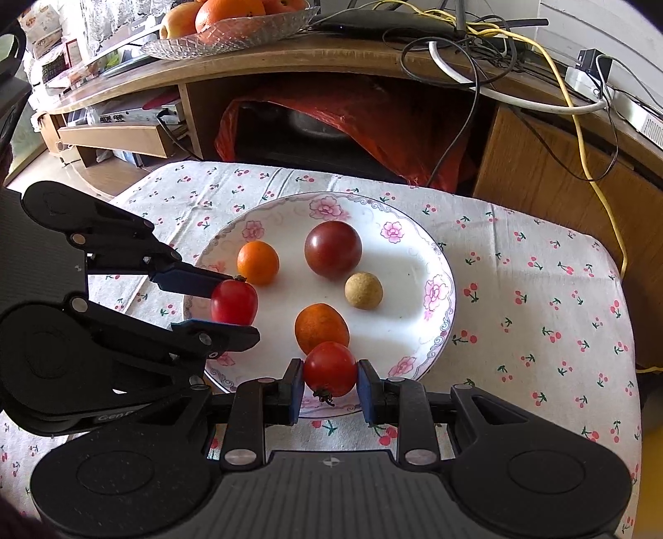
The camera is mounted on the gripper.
Now determine: the wooden cabinet or the red bag, which is farther from the camera?
Answer:
The red bag
Edge to edge, how wide is the dark red tomato at pixel x=332, y=248 in cm?
Answer:
4.1cm
What's the 3D distance the round red tomato at pixel x=329, y=360 to the dark red tomato at pixel x=332, y=248 in cm?
Answer:
9.3cm
Not the length, the width: how wide is the small tan round fruit in cm?
Answer:
2.6cm
ok so the round red tomato at pixel x=329, y=360 and the white floral plate, which one is further away from the camera in this shot
Answer:
The white floral plate
